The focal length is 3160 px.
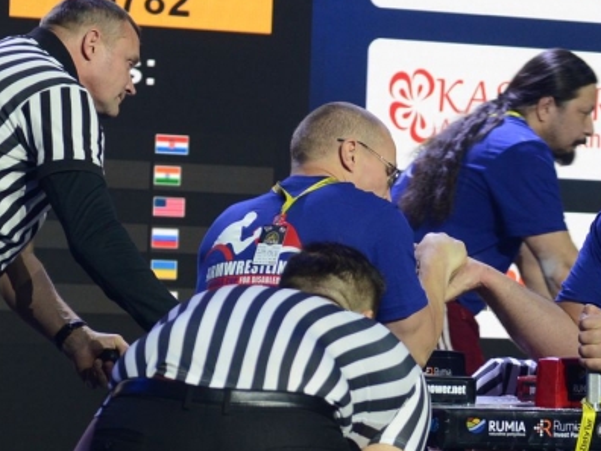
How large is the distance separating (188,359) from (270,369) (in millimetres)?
121

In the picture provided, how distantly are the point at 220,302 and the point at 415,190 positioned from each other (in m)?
3.87

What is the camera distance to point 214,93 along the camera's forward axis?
29.8 feet

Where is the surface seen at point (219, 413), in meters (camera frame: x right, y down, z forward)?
(-0.11, 0.26, 4.37)

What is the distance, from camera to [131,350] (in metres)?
4.60

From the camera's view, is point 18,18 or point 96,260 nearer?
point 96,260

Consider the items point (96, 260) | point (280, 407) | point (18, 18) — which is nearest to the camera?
point (280, 407)

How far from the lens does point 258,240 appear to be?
615 cm

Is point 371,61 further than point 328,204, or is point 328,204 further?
point 371,61

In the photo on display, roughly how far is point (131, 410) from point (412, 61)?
200 inches

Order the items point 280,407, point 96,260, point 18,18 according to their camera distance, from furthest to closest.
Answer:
point 18,18
point 96,260
point 280,407

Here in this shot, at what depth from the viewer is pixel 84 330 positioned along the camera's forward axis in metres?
6.59

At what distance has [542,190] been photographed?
8331 mm

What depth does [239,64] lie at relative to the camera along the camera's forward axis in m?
9.11

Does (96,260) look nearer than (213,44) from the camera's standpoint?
Yes

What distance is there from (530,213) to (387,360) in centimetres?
377

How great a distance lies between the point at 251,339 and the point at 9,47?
1.94 m

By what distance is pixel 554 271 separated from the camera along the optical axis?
333 inches

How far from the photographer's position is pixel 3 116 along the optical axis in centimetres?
598

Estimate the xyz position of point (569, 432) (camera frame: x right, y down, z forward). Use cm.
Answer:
(48, 37, 560)

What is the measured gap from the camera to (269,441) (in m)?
4.36

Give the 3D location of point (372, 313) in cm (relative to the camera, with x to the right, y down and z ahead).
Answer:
(11, 13, 485)

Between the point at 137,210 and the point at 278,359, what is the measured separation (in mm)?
4609
